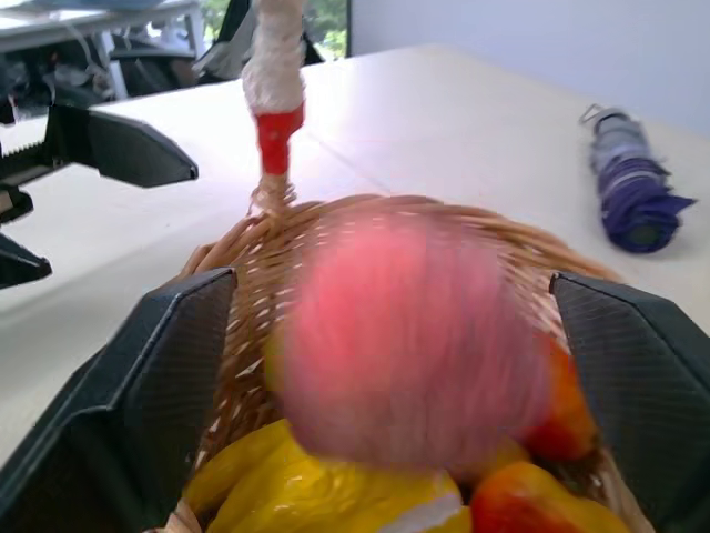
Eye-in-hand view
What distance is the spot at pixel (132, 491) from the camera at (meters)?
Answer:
The depth is 0.061 m.
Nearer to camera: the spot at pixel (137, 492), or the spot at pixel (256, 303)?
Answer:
I'd say the spot at pixel (137, 492).
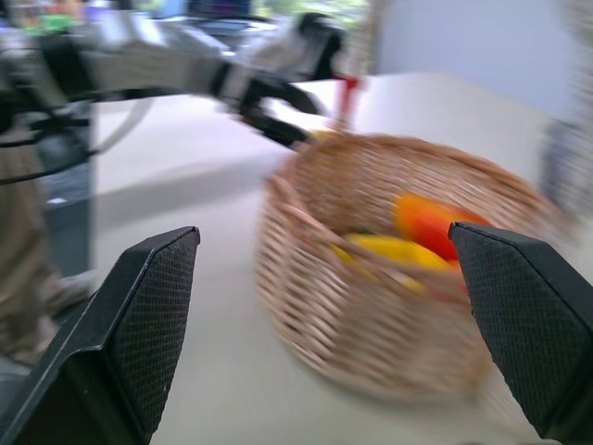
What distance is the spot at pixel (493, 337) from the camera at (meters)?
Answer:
The depth is 0.082 m.
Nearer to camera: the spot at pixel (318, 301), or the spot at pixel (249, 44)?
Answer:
I'd say the spot at pixel (318, 301).
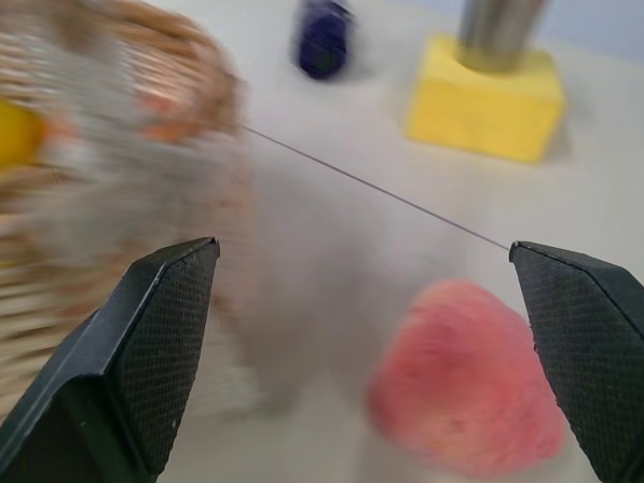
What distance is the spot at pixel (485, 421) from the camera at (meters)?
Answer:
The depth is 0.127 m.
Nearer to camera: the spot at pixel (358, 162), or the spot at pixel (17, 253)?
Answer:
I'd say the spot at pixel (17, 253).
